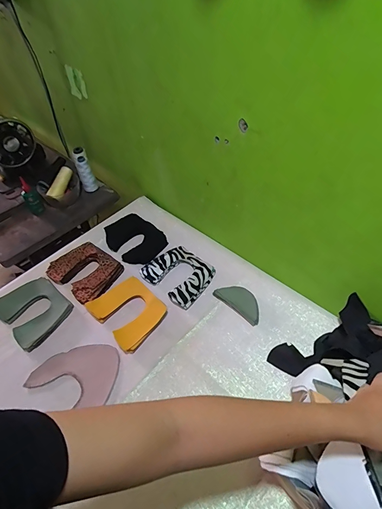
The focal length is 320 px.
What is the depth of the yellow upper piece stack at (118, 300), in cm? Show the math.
Opposite edges: (89, 301), (133, 352)
Real size ≈ 14.6 cm
Size in the image = √((133 - 89)² + (352 - 301)²) = 67 px
Depth = focal length · real size / size in the image = 320 · 14.6 / 67 = 69.7 cm
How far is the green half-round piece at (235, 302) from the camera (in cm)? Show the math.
Opposite edges: (214, 290), (257, 324)
Real size ≈ 12.2 cm
Size in the image = √((257 - 214)² + (324 - 290)²) = 55 px
Depth = focal length · real size / size in the image = 320 · 12.2 / 55 = 71.0 cm
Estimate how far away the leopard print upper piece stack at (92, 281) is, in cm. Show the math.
Opposite edges: (59, 256), (104, 292)
Real size ≈ 14.0 cm
Size in the image = √((104 - 59)² + (292 - 256)²) = 58 px
Depth = focal length · real size / size in the image = 320 · 14.0 / 58 = 77.2 cm
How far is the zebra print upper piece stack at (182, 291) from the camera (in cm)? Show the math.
Opposite edges: (155, 257), (201, 294)
Real size ≈ 14.1 cm
Size in the image = √((201 - 155)² + (294 - 257)²) = 59 px
Depth = focal length · real size / size in the image = 320 · 14.1 / 59 = 76.5 cm
